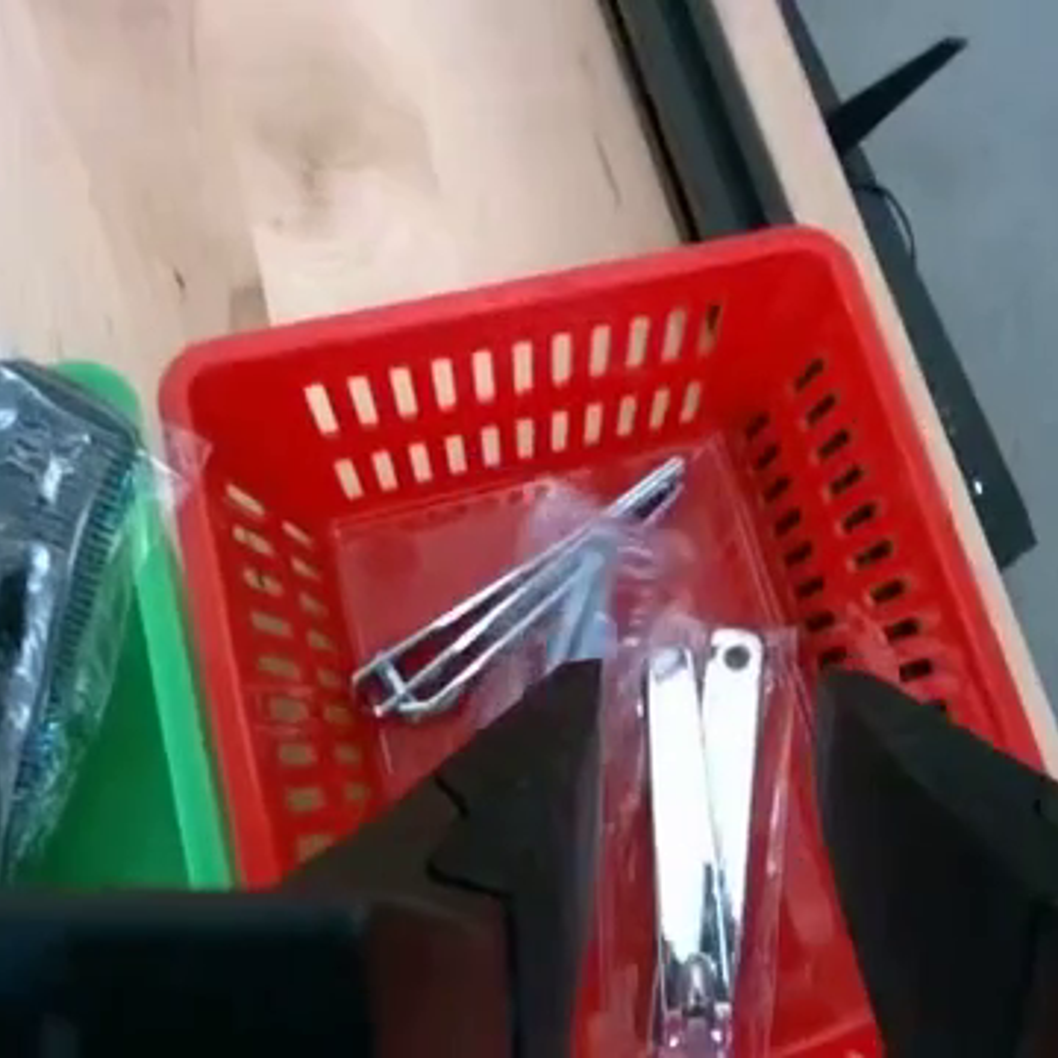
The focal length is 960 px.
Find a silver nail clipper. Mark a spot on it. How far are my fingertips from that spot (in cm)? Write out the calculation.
Where the fingertips would meet: at (714, 696), depth ~ 10.9 cm
Silver nail clipper: at (697, 680), depth ~ 19.1 cm
Ahead = object depth - fingertip depth = 19.1 - 10.9 = 8.2 cm
Right of the fingertips ~ 0.5 cm
Down from the fingertips ~ 1.1 cm
Total distance = sqrt(ahead**2 + right**2 + down**2) = sqrt(8.2**2 + 0.5**2 + 1.1**2) = 8.3 cm
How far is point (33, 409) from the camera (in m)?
0.136
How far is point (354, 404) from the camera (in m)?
0.171
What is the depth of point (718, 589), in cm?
19.9
